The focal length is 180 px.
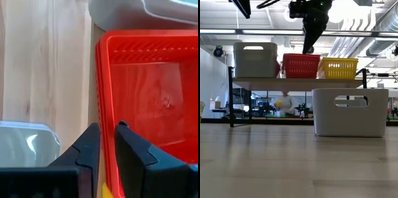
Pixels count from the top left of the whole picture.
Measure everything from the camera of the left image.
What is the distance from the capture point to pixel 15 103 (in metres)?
0.296

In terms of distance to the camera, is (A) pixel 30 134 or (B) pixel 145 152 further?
(A) pixel 30 134

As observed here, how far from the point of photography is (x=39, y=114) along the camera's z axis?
1.012 feet

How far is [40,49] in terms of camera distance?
30.7 cm

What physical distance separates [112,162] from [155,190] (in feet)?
0.203

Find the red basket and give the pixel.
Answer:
[170, 99]

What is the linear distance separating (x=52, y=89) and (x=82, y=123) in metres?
0.083

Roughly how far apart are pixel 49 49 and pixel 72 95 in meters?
0.092

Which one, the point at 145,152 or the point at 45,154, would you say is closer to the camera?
the point at 145,152

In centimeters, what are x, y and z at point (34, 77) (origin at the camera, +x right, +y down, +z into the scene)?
(-11.3, -3.7, 30.5)

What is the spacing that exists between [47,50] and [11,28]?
67 millimetres

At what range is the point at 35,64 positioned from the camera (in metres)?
0.305

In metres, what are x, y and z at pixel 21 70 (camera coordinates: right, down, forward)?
(-0.133, -0.048, 0.298)

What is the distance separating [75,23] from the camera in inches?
12.78

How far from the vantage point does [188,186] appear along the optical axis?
0.041m

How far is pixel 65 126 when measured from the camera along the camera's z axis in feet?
1.057

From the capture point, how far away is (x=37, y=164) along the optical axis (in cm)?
30.8
